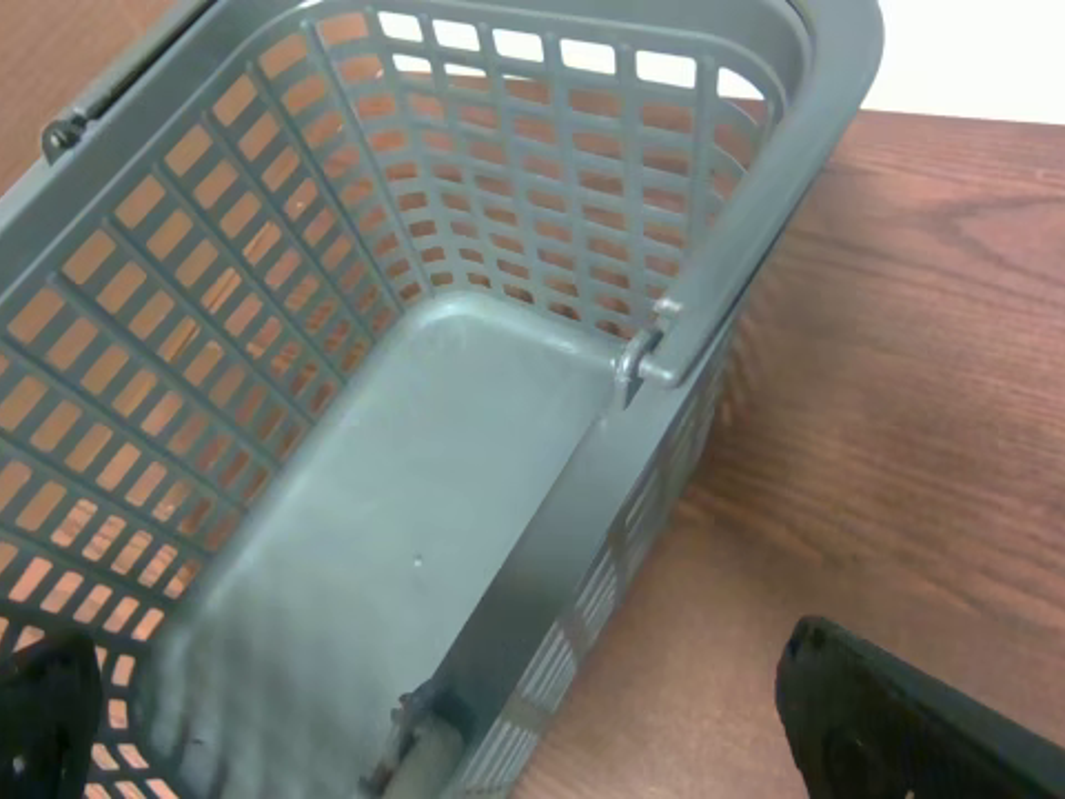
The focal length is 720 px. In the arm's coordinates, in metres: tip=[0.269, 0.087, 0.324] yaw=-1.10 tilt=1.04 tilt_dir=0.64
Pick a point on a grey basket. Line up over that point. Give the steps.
Grey basket: at (265, 420)
Going straight down, the gripper lands at: (515, 722)
Offset right in the picture ≈ -0.190 m
Offset up in the picture ≈ 0.212 m
Picture right, in the arm's axes = (cos(yaw), sin(yaw)) = (cos(-1.10), sin(-1.10)) = (0.454, -0.891)
Picture up, in the arm's axes = (-sin(yaw), cos(yaw)) = (0.891, 0.454)
Move = offset right × picture right + offset up × picture up = -0.190 × (0.454, -0.891) + 0.212 × (0.891, 0.454) = (0.103, 0.266) m
New position = tip + move = (0.269, 0.087) + (0.103, 0.266) = (0.372, 0.353) m
Distance to move = √(0.103² + 0.266²) = 0.285 m
Already lined up (within 0.02 m)? 0.285 ≥ 0.02, so no
